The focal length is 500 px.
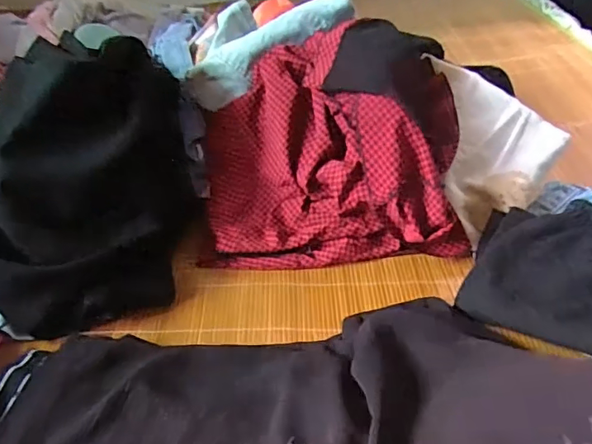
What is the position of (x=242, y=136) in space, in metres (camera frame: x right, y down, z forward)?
(-0.068, -0.108, 0.640)

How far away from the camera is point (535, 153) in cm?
57.8

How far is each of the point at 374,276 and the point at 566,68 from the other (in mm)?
623

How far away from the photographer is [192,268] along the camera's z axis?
58.7 cm

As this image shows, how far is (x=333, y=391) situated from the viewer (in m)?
0.420

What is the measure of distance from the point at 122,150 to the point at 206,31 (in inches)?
10.34

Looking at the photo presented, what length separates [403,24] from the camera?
106.4 centimetres

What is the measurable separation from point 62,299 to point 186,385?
6.68 inches

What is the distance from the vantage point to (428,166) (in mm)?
523

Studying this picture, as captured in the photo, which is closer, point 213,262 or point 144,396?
point 144,396

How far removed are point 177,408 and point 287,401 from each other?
9.3cm

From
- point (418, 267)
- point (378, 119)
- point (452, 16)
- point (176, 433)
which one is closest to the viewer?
point (176, 433)

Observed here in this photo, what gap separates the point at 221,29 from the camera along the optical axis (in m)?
0.704

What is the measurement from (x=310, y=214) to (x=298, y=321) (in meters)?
0.130

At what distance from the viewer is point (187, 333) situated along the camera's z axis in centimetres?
52.4

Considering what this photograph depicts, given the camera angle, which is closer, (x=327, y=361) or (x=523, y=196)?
(x=327, y=361)

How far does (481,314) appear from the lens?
0.476 m

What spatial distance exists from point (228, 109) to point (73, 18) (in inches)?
24.38

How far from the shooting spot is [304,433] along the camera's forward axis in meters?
0.403

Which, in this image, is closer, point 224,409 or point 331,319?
point 224,409

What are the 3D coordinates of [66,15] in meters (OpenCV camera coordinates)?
(-0.472, -0.425, 1.037)

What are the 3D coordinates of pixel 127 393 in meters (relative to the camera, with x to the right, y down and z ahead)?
(-0.144, 0.146, 0.431)

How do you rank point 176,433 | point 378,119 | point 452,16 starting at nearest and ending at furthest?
point 176,433 < point 378,119 < point 452,16
